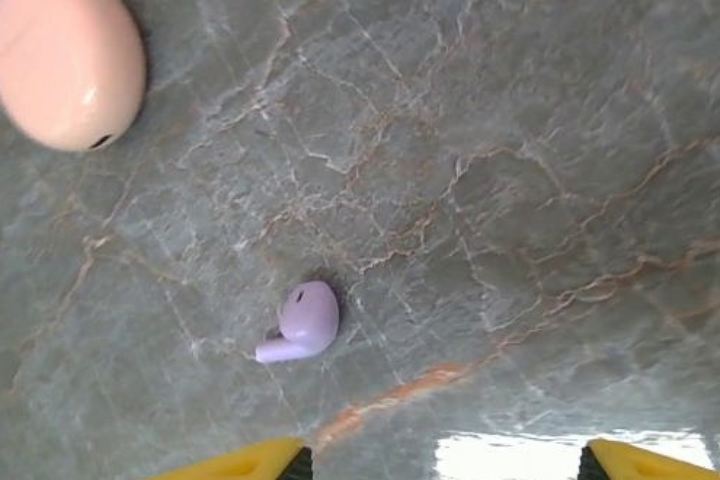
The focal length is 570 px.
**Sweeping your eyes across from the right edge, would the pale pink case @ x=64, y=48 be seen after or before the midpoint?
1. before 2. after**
2

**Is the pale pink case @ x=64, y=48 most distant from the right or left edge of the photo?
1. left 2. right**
2

